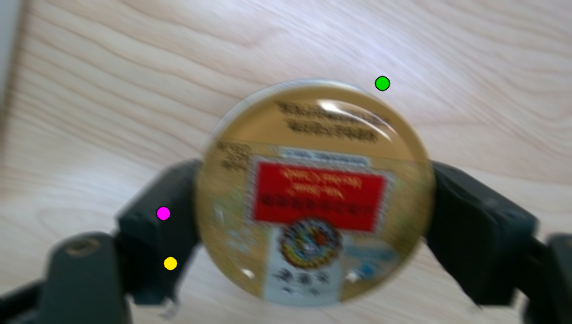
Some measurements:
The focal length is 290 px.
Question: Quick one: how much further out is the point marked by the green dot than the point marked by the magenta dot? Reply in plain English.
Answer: It's 6.9 cm deeper.

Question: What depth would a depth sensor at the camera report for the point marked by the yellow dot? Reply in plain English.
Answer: 7.2 cm.

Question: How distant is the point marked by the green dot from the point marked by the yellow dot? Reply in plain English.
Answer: That's roughly 11.6 cm.

